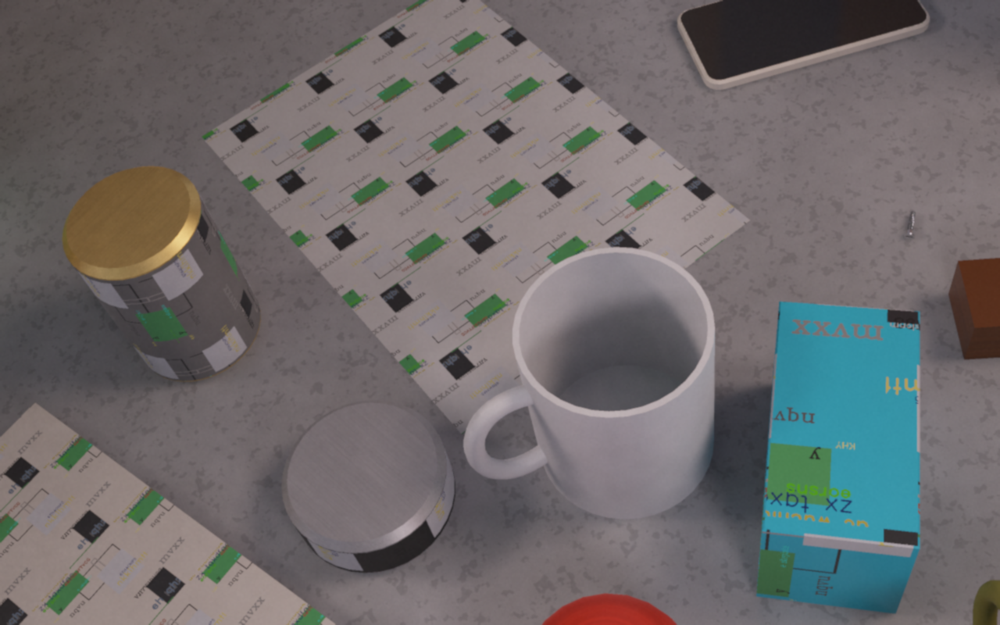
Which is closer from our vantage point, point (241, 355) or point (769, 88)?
point (241, 355)

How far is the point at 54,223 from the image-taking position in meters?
0.776

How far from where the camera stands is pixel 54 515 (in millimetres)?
636

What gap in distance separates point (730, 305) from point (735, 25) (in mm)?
212

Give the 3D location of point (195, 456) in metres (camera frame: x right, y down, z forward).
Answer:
(-0.168, 0.079, 0.664)

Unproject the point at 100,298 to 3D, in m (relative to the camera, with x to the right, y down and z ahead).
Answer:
(-0.209, -0.008, 0.629)

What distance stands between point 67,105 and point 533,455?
449 millimetres

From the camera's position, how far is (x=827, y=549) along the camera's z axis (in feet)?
1.687

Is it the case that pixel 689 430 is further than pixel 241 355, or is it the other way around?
pixel 241 355

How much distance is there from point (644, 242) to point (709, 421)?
153 mm

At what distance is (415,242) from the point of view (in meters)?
0.725

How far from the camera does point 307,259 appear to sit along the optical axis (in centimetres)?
72.9

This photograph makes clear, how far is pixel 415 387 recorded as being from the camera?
668mm

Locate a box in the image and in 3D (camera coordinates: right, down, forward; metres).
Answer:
[842, 458], at (0.149, 0.063, 0.523)

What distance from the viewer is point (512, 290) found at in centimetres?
69.5

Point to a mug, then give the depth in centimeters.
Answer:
(611, 362), 64.9 centimeters

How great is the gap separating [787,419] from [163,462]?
0.340 m

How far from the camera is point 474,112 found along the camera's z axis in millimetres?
777

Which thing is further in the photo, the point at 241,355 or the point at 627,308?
the point at 241,355
